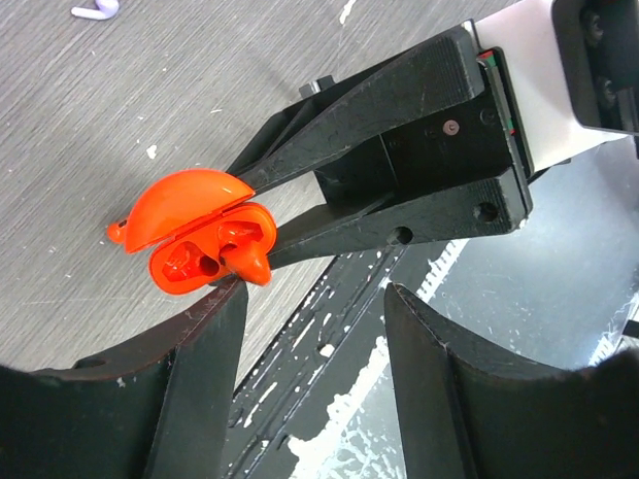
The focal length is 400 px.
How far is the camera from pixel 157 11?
32.2 cm

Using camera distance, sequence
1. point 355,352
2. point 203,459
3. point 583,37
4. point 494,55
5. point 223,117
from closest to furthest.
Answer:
1. point 203,459
2. point 583,37
3. point 494,55
4. point 223,117
5. point 355,352

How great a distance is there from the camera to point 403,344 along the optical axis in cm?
11.4

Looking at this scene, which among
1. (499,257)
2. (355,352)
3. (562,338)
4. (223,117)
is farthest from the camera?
(562,338)

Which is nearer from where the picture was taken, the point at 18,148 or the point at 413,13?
the point at 18,148

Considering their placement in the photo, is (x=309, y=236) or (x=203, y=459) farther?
(x=309, y=236)

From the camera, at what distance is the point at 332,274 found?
41.2 centimetres

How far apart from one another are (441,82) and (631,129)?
0.056 m

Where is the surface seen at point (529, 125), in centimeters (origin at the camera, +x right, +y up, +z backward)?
(7.6, 4.2, -14.6)

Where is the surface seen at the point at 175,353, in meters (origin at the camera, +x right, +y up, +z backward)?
(-0.028, -0.022, -0.079)

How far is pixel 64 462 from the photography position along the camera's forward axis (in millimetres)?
49

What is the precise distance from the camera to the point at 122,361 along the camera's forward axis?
0.239 feet

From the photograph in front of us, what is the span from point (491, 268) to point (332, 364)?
9.56 inches

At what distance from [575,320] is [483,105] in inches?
23.24

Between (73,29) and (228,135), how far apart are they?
0.440ft

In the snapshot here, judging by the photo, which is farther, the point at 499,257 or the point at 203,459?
the point at 499,257

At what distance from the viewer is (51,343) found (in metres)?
0.307

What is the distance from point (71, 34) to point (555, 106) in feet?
1.073

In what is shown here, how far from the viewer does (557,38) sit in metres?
0.130

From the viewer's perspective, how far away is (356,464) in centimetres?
44.1

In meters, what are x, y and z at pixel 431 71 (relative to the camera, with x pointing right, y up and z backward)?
(0.036, 0.054, -0.129)

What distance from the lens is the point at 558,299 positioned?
577mm

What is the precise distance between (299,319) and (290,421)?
0.103 meters
